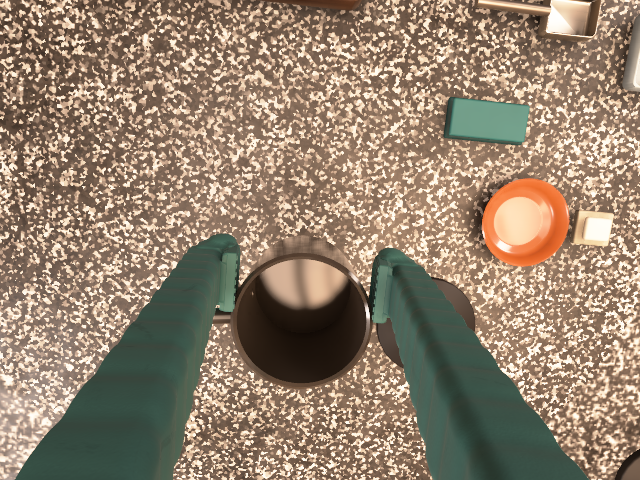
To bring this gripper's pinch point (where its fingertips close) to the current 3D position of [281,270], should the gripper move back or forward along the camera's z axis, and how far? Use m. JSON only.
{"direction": "forward", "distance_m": 0.057}

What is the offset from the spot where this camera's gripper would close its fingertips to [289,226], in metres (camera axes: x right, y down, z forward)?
(-0.029, -0.043, 0.254)

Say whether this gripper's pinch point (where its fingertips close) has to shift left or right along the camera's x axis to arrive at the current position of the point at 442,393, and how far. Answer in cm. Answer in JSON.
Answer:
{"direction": "right", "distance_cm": 4.5}

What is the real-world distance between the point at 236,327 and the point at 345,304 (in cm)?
11.5

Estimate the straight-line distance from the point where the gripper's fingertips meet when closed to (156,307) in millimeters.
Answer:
152

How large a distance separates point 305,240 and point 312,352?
0.086 m

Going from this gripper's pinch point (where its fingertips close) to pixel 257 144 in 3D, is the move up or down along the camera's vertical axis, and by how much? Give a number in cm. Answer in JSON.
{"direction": "up", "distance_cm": 14.5}

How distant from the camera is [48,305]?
562 mm

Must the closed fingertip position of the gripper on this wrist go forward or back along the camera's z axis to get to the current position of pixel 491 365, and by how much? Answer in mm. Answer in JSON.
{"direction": "back", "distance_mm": 165}

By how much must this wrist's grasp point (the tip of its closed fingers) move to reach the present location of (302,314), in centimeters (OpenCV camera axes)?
(-0.5, 3.8, 6.3)

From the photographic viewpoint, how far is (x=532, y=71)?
0.535 metres

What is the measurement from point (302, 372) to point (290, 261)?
9.5 cm

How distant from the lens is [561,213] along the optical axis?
54.1 centimetres

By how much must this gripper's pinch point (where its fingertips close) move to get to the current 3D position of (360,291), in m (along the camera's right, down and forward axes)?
(0.036, 0.008, -0.026)

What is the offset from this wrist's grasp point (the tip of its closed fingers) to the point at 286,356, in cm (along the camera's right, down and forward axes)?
(-1.5, 6.1, 1.8)

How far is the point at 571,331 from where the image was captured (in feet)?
1.932

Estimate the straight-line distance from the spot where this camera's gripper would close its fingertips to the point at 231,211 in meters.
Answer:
0.276

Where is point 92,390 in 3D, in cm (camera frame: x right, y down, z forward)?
(-5.2, 3.5, 9.9)

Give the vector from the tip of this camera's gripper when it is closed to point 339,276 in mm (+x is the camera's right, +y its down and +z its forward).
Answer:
(26, 5, 59)

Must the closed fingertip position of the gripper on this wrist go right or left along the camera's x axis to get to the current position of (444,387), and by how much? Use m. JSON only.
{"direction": "right", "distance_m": 0.046}
